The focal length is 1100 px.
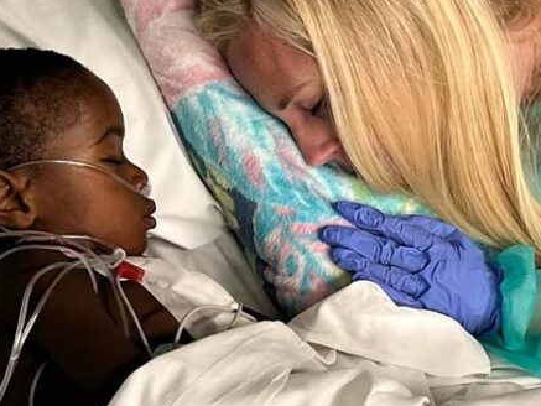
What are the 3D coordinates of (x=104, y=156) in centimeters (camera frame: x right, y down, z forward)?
(-18, -5, 125)

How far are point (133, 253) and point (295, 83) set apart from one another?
10.4 inches

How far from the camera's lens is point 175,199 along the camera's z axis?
4.55ft

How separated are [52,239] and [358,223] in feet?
1.13

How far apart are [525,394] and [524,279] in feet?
0.96

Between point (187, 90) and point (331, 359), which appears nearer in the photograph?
point (331, 359)

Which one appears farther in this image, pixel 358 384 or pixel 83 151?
pixel 83 151

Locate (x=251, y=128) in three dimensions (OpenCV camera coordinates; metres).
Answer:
(-0.02, -0.09, 1.31)

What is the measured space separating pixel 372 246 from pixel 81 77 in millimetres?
381

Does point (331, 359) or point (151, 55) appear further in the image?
point (151, 55)

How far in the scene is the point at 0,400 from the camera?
114 cm

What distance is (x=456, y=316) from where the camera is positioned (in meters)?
1.26

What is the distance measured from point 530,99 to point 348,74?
0.27m

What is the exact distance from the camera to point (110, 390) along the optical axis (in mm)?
1084

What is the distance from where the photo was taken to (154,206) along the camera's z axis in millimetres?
1295

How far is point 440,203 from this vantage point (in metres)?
1.32

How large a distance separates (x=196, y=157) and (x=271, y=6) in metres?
0.26

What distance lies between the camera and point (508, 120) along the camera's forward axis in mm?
1245

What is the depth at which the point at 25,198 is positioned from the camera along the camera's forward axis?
121 cm

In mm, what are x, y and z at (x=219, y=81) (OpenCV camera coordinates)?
(-61, -147, 1336)

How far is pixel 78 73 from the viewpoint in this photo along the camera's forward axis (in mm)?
1265
